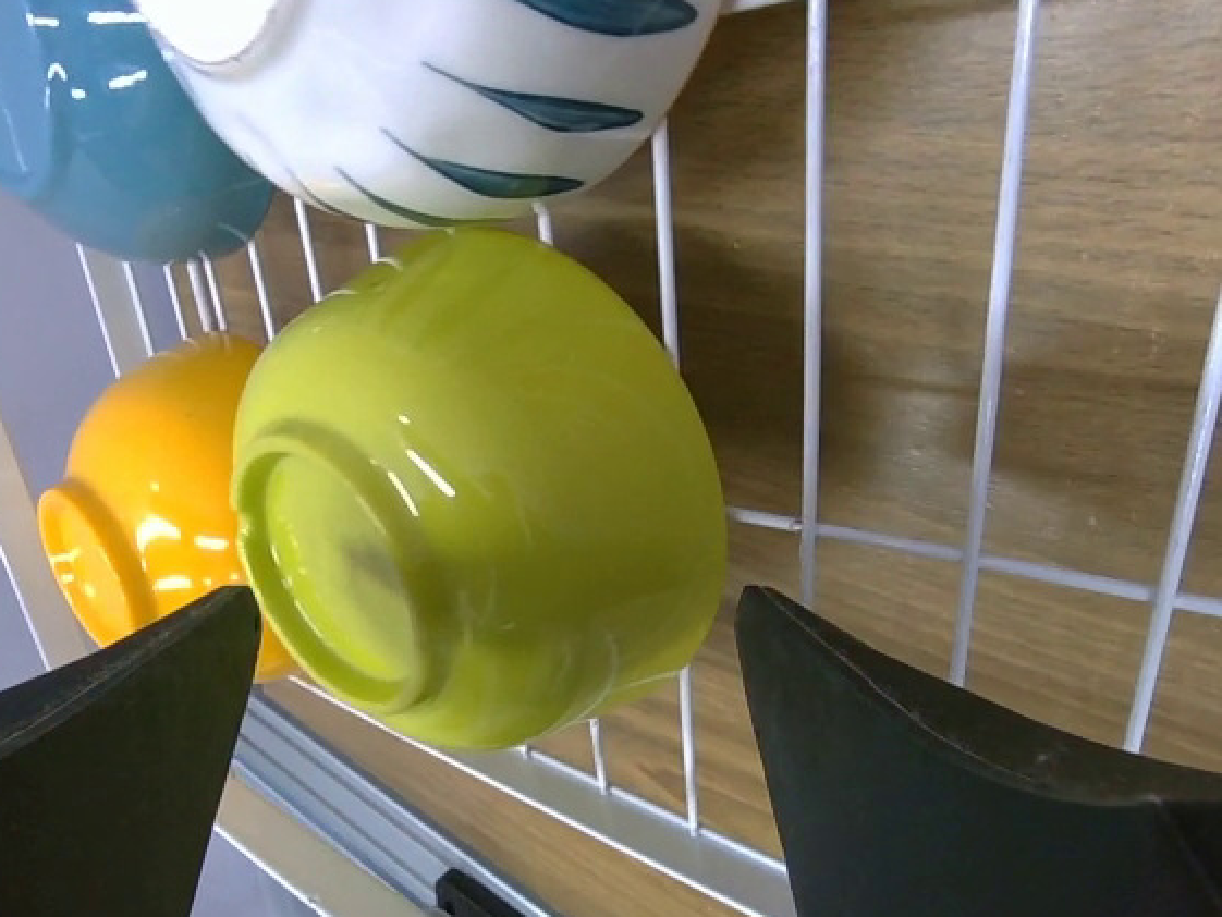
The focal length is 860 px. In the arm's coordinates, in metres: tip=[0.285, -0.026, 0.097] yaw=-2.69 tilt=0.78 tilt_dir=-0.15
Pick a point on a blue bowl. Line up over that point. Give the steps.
Blue bowl: at (68, 105)
Going straight down, the gripper lands at: (494, 610)
Gap right in the picture ≈ -0.116 m
Gap up in the picture ≈ 0.079 m
Picture right, in the arm's axes = (cos(yaw), sin(yaw)) = (cos(-2.69), sin(-2.69)) = (-0.900, -0.436)
Picture up, in the arm's axes = (-sin(yaw), cos(yaw)) = (0.436, -0.900)
Move = gap right × picture right + gap up × picture up = -0.116 × (-0.900, -0.436) + 0.079 × (0.436, -0.900) = (0.139, -0.021) m
New position = tip + move = (0.285, -0.026) + (0.139, -0.021) = (0.424, -0.047) m
Length of the move = √(0.139² + (-0.021)²) = 0.141 m
Lined up before moving (within 0.02 m)? 0.141 ≥ 0.02, so no
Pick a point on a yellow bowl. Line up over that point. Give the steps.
Yellow bowl: at (478, 502)
Going straight down, the gripper lands at: (494, 610)
Gap right in the picture ≈ -0.002 m
Gap up in the picture ≈ 0.022 m
Picture right, in the arm's axes = (cos(yaw), sin(yaw)) = (cos(-2.69), sin(-2.69)) = (-0.900, -0.436)
Picture up, in the arm's axes = (-sin(yaw), cos(yaw)) = (0.436, -0.900)
Move = gap right × picture right + gap up × picture up = -0.002 × (-0.900, -0.436) + 0.022 × (0.436, -0.900) = (0.011, -0.019) m
New position = tip + move = (0.285, -0.026) + (0.011, -0.019) = (0.296, -0.045) m
Length of the move = √(0.011² + (-0.019)²) = 0.022 m
Lined up before moving (within 0.02 m)? 0.022 ≥ 0.02, so no
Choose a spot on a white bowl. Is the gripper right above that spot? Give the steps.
White bowl: at (406, 99)
Going straight down, the gripper lands at: (494, 610)
Gap right in the picture ≈ -0.009 m
Gap up in the picture ≈ 0.081 m
Picture right, in the arm's axes = (cos(yaw), sin(yaw)) = (cos(-2.69), sin(-2.69)) = (-0.900, -0.436)
Picture up, in the arm's axes = (-sin(yaw), cos(yaw)) = (0.436, -0.900)
Move = gap right × picture right + gap up × picture up = -0.009 × (-0.900, -0.436) + 0.081 × (0.436, -0.900) = (0.043, -0.069) m
New position = tip + move = (0.285, -0.026) + (0.043, -0.069) = (0.328, -0.095) m
Length of the move = √(0.043² + (-0.069)²) = 0.081 m
Lined up (within 0.02 m)? 0.081 ≥ 0.02, so no
